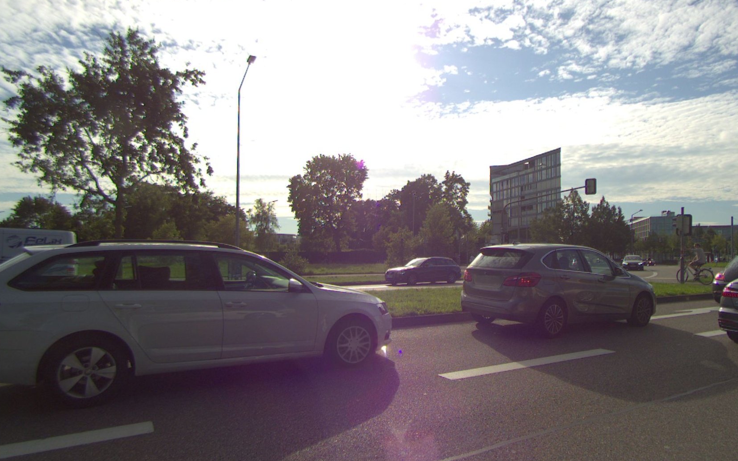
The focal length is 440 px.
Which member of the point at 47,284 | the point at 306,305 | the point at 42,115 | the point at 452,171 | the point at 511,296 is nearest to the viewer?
the point at 47,284

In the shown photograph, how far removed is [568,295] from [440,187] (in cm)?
6836

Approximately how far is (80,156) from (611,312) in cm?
2046

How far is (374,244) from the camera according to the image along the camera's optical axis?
73.7 m

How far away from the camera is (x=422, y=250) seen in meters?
39.7

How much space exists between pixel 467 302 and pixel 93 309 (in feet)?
19.1

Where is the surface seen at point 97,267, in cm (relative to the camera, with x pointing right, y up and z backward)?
(-255, -34, -418)

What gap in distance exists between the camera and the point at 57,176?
20.0m

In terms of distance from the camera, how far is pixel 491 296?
288 inches

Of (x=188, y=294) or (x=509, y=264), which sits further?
(x=509, y=264)

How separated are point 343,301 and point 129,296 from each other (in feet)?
7.37

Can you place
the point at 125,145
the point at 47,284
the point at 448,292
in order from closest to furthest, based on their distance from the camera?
the point at 47,284, the point at 448,292, the point at 125,145

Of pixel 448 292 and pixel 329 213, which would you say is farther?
pixel 329 213

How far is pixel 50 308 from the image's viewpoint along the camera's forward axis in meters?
3.89

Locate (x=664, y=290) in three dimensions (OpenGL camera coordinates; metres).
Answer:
(8.99, -1.75, -13.01)

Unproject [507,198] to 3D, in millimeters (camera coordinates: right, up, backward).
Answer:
(10449, 2318, -32621)

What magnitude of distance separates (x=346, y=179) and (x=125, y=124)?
58336 mm

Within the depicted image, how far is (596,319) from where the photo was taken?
872cm

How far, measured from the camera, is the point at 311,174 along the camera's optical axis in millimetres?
78446

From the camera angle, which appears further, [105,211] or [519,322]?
[105,211]

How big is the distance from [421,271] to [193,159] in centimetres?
1233

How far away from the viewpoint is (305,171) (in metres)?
80.2

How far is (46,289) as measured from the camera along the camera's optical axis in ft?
12.9
